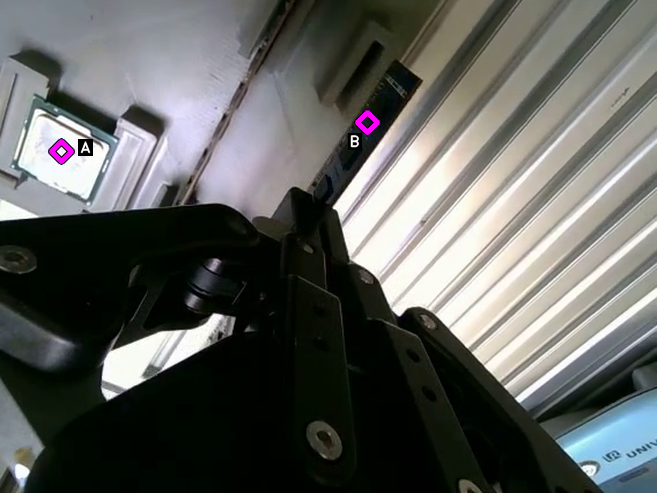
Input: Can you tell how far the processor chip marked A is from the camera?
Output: Close to 19.7 centimetres.
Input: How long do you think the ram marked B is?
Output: Best guess, 4.7 centimetres.
